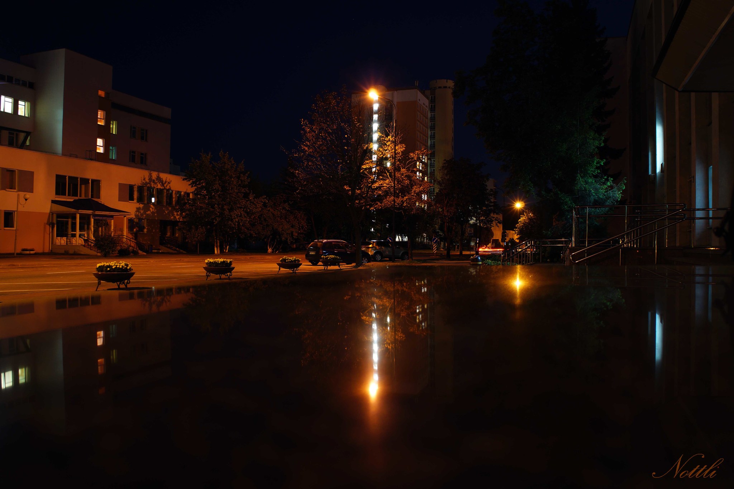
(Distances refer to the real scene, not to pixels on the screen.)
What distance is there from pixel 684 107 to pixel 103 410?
25.6 m

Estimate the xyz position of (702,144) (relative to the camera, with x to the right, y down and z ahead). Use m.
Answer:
(13.52, -4.03, 19.92)

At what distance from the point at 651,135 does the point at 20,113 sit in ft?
187

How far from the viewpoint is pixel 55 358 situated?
5.70 meters

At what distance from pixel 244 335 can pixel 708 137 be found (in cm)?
2101

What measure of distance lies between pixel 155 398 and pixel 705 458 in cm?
414

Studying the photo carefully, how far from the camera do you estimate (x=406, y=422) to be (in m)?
3.74

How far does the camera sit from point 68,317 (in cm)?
857

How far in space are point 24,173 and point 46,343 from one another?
136 feet

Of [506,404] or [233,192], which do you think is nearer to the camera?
[506,404]

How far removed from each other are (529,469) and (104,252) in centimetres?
4311

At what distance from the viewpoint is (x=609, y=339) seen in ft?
18.7

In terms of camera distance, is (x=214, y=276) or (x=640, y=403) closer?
(x=640, y=403)

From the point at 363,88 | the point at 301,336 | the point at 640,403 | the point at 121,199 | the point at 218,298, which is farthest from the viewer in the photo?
the point at 121,199

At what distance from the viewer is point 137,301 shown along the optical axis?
10.6 m

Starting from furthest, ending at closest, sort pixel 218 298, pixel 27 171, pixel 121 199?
pixel 121 199 → pixel 27 171 → pixel 218 298

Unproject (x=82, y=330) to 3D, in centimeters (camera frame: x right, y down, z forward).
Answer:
(-421, 127, 730)

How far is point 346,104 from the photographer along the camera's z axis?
27547 mm

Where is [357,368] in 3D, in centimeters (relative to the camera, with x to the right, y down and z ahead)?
(-10, 129, 514)

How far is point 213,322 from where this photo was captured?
301 inches

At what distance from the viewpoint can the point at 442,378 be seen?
4707 millimetres

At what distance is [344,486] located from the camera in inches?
115

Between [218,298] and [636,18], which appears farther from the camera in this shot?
[636,18]
